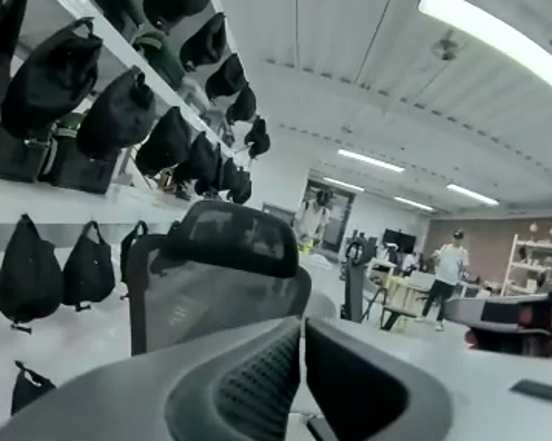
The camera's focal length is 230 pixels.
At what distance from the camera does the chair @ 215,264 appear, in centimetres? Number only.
65.0
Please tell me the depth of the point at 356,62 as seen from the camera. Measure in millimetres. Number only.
2085
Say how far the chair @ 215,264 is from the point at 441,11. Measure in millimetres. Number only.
1749
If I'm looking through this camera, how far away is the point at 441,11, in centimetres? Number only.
84.1
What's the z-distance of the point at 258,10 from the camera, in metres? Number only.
1.740
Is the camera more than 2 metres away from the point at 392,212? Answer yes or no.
Yes.
